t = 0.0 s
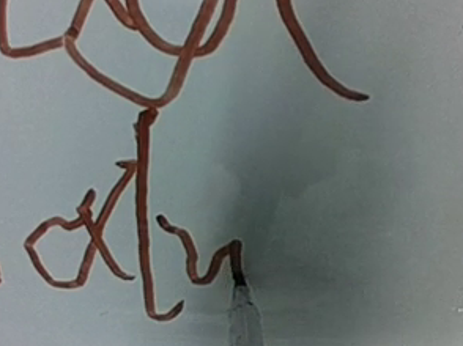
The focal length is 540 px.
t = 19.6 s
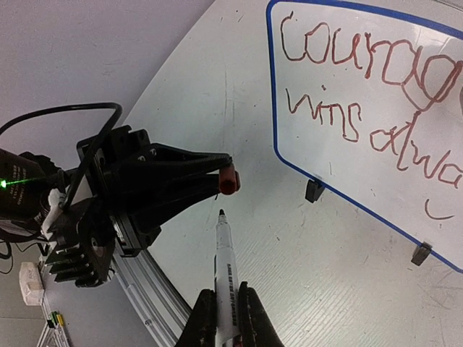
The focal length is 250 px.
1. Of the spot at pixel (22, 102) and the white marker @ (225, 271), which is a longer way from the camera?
That would be the spot at pixel (22, 102).
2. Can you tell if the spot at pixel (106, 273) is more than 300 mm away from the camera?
No.
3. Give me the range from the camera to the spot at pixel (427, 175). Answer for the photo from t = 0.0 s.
The camera is 128 mm from the spot at pixel (427, 175).
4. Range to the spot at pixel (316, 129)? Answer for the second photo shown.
254 mm.
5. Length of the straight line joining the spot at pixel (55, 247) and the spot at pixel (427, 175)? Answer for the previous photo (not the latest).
102 mm
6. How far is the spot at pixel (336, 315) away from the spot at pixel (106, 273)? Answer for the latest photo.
Just about 278 mm.
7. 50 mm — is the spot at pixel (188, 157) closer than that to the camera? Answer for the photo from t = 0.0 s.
No.
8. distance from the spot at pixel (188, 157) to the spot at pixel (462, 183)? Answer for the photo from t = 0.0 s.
They're about 69 mm apart.
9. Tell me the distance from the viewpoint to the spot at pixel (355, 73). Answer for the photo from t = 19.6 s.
180 mm, roughly.
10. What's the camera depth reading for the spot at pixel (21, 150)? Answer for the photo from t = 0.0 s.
The depth is 135 mm.
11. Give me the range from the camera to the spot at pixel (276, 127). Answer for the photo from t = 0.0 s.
Around 127 mm.
